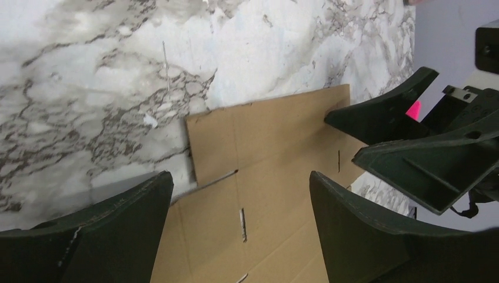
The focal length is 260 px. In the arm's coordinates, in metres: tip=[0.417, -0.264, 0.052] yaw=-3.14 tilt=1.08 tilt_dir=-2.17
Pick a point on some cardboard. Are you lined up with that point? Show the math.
Cardboard: pixel (267, 138)
Where the gripper would land, going straight down: (203, 170)
Error right in the image ≈ 0.064 m
Error up in the image ≈ 0.020 m
Image right, in the arm's axes = (cos(yaw), sin(yaw)) = (cos(-3.14), sin(-3.14)) = (-1.000, -0.002)
Image up, in the arm's axes = (-sin(yaw), cos(yaw)) = (0.002, -1.000)
Move = error right × image right + error up × image up = 0.064 × (-1.000, -0.002) + 0.020 × (0.002, -1.000) = (-0.064, -0.020) m
Target = tip + move = (0.417, -0.264) + (-0.064, -0.020) = (0.353, -0.284) m
Distance to move = √((-0.064)² + (-0.020)²) = 0.067 m
Lined up (within 0.02 m)? 0.067 ≥ 0.02, so no
